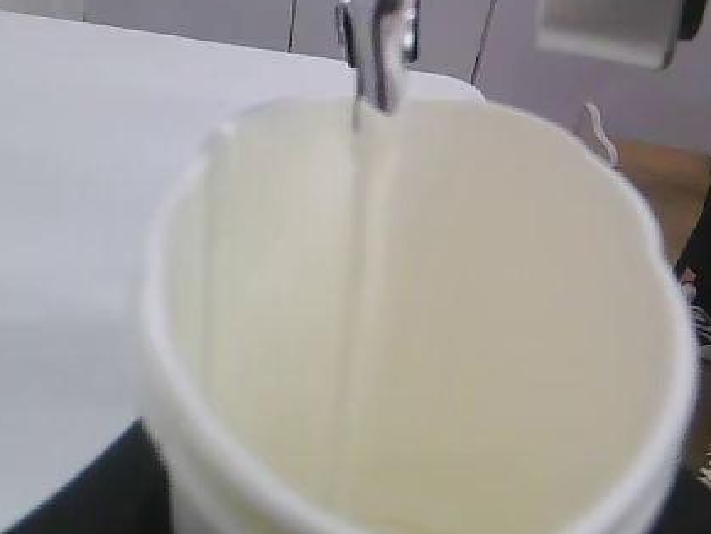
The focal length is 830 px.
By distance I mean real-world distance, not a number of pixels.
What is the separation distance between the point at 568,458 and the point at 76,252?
0.878 ft

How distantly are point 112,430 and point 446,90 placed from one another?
329 mm

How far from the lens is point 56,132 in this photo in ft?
1.331

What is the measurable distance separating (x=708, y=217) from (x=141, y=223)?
119.3 cm

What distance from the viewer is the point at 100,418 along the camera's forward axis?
10.54 inches

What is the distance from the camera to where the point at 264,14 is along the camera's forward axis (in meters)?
1.619

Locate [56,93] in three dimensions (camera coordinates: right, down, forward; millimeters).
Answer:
(-157, -91, 437)

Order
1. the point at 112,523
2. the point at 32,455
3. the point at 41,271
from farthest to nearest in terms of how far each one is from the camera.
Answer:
the point at 41,271, the point at 32,455, the point at 112,523

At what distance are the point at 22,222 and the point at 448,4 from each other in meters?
1.526

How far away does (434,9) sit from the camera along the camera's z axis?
1.739m

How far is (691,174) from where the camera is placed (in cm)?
208.3

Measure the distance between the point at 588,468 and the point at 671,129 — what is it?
220.7 centimetres

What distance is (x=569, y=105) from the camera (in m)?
2.055

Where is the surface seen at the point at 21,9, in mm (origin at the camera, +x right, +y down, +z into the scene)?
(-523, -404, 1299)

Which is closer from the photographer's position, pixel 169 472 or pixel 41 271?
pixel 169 472

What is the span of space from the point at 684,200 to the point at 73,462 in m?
1.934

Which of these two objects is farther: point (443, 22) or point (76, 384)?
point (443, 22)

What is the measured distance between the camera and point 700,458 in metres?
1.254

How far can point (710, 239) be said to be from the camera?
53.34 inches

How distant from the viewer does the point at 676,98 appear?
2073 mm

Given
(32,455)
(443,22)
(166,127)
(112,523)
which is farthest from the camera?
(443,22)

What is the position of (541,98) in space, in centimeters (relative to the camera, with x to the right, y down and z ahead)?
(45.0, -40.8, 199.2)

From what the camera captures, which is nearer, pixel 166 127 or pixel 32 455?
pixel 32 455
